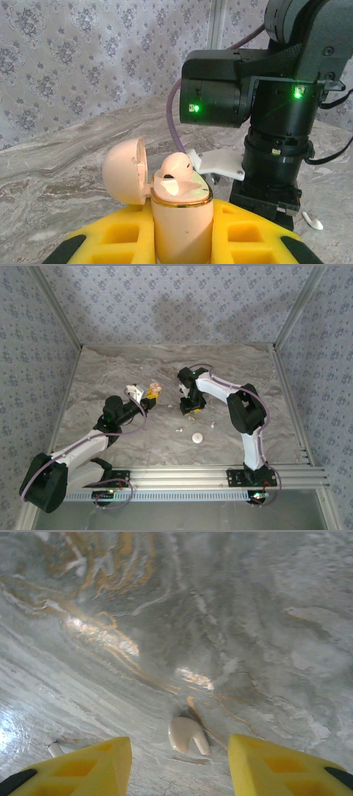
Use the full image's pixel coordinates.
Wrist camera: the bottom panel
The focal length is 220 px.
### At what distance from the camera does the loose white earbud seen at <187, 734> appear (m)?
0.11 m or so.

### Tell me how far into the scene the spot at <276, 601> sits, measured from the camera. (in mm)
That's 83 mm.

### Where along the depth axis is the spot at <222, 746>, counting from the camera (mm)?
Estimated at 126 mm.

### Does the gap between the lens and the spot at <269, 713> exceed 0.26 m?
no

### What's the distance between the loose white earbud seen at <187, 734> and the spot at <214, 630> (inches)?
About 2 in apart.

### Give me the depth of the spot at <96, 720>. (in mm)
Depth: 131 mm.

